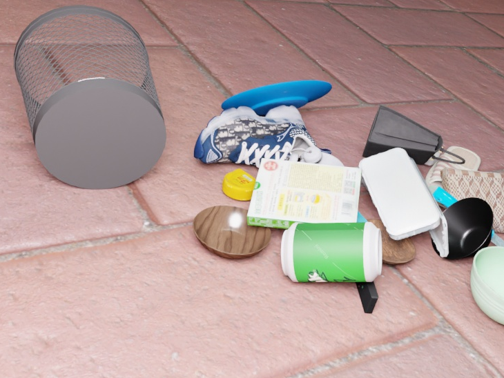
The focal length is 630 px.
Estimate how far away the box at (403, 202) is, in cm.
111.4
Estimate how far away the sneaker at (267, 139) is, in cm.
116.7
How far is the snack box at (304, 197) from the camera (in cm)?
101.1
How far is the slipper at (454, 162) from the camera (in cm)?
133.4
